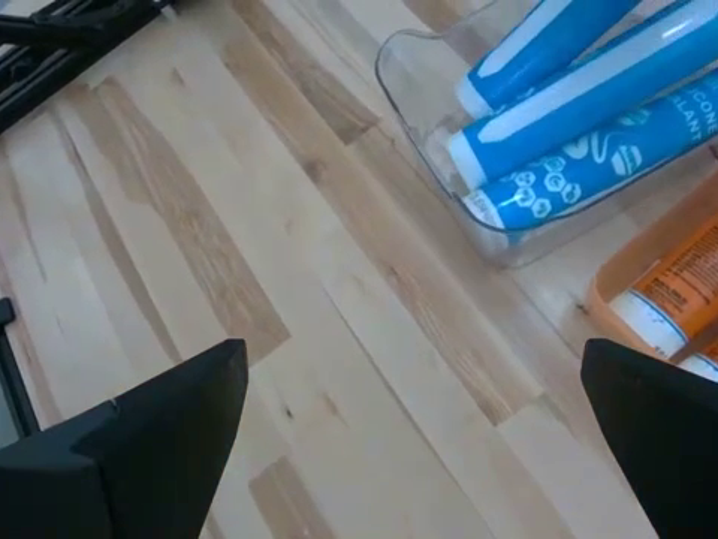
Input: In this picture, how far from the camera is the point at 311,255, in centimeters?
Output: Somewhere near 41.4 cm.
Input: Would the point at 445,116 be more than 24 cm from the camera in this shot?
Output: yep
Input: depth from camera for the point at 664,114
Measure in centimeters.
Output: Its depth is about 32.7 cm.
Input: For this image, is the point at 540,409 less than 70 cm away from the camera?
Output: yep
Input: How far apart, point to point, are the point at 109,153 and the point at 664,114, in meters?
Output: Just about 0.501 m.
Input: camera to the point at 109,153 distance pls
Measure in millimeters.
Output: It's roughly 505 mm from the lens.
